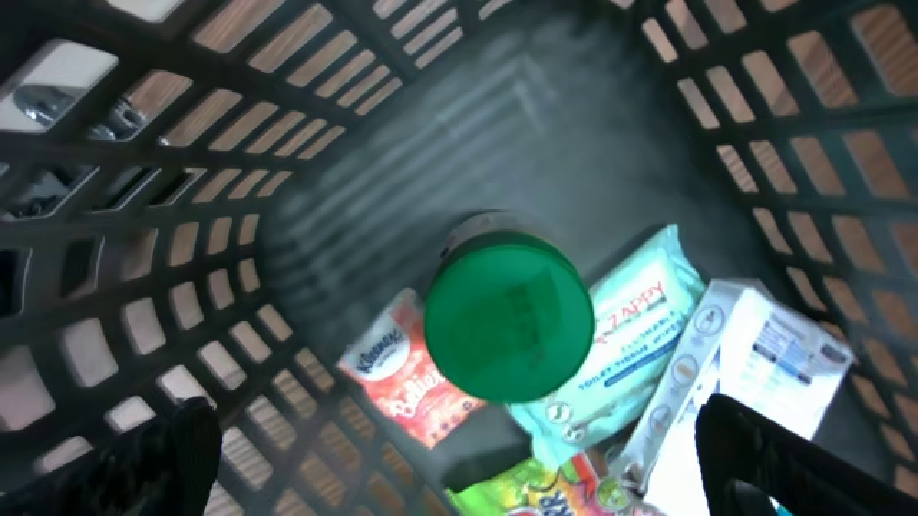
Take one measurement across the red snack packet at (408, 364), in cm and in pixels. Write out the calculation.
True size ≈ 7.2 cm
Edge pixels: (374, 325), (460, 423)
Size in the image = √((460 - 374)² + (423 - 325)²) = 130 px
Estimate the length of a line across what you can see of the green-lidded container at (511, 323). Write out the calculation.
True size ≈ 6.4 cm
Edge pixels: (450, 380), (556, 248)
Size in the image = √((556 - 450)² + (380 - 248)²) = 169 px
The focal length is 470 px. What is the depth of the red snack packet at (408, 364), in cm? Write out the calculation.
Depth = focal length · true size / size in the image = 470 · 7.2 / 130 = 26.0 cm
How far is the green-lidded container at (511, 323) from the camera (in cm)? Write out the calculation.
Depth = focal length · true size / size in the image = 470 · 6.4 / 169 = 17.8 cm
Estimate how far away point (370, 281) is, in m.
0.27
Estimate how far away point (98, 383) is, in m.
0.17
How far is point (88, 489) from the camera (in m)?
0.06
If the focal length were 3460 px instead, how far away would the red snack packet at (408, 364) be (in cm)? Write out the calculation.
Depth = focal length · true size / size in the image = 3460 · 7.2 / 130 = 191.6 cm
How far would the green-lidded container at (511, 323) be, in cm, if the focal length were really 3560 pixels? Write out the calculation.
Depth = focal length · true size / size in the image = 3560 · 6.4 / 169 = 134.8 cm
